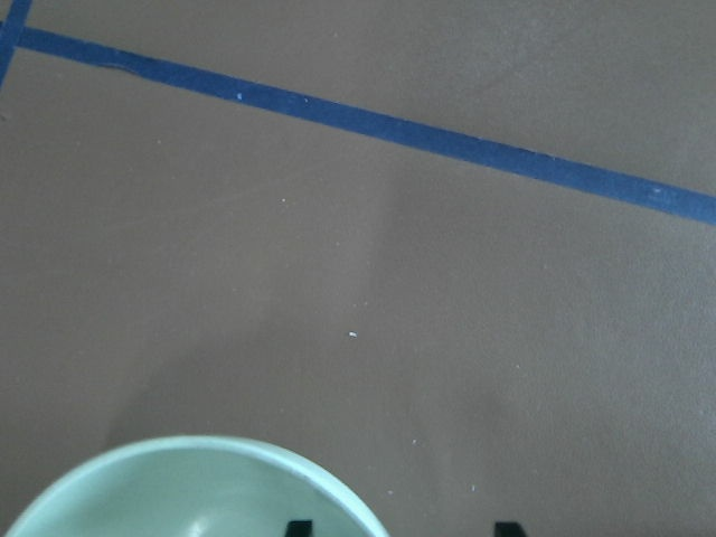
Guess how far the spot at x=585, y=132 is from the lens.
about 193 mm
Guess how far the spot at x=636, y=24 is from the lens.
about 195 mm
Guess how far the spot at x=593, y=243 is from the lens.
about 188 mm
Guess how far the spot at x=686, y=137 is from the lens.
about 188 mm
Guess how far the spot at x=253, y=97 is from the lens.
about 210 mm
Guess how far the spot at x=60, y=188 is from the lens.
about 215 mm
